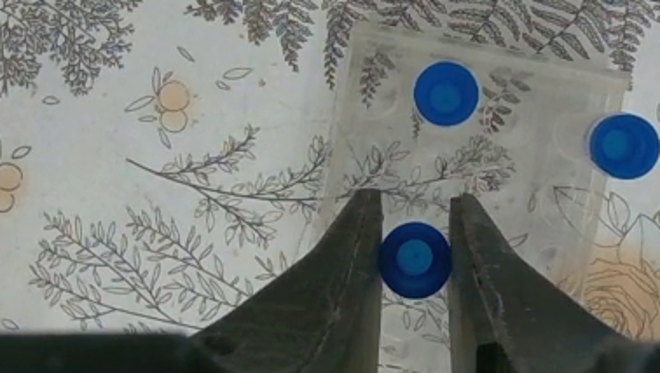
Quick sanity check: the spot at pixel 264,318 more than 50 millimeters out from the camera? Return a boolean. true
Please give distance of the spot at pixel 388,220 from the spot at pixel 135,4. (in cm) 10.7 centimeters
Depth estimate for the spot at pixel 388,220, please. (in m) 0.237 meters
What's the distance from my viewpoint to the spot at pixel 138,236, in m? 0.252 meters
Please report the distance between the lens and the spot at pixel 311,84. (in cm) 23.9 centimeters
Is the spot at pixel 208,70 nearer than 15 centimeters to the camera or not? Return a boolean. false
